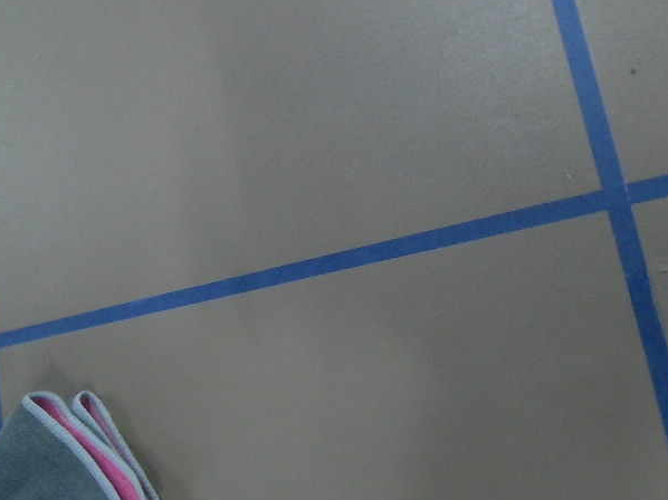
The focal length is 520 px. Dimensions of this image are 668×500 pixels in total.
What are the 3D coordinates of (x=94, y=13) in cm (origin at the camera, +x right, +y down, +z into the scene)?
(-16.2, -16.0, 34.8)

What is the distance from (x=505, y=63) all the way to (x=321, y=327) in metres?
0.171

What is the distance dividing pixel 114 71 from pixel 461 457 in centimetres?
31.6

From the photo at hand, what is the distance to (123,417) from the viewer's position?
316 mm

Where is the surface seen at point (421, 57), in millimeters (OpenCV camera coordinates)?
(48, -105, 283)

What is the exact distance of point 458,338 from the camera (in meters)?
0.266

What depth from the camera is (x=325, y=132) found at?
0.967ft

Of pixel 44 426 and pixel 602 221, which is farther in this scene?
pixel 44 426

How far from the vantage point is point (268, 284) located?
11.67 inches

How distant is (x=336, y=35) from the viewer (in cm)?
29.7

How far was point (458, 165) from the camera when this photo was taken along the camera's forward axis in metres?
0.273

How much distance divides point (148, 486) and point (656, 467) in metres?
0.268

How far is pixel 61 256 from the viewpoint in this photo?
0.338 m

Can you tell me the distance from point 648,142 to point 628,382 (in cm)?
11.5

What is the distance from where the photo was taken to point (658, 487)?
0.236 metres

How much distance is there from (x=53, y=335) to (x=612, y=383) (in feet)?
1.080

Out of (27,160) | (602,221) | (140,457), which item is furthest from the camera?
(27,160)

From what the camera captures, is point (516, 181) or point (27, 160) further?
point (27, 160)

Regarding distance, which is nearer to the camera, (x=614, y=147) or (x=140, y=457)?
(x=614, y=147)

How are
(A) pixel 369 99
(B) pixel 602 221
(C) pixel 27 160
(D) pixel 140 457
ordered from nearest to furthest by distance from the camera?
(B) pixel 602 221, (A) pixel 369 99, (D) pixel 140 457, (C) pixel 27 160

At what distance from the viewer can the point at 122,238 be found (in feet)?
1.072

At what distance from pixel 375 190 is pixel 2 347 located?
0.274 metres

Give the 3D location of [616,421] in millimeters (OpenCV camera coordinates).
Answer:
(133, 81, 243)
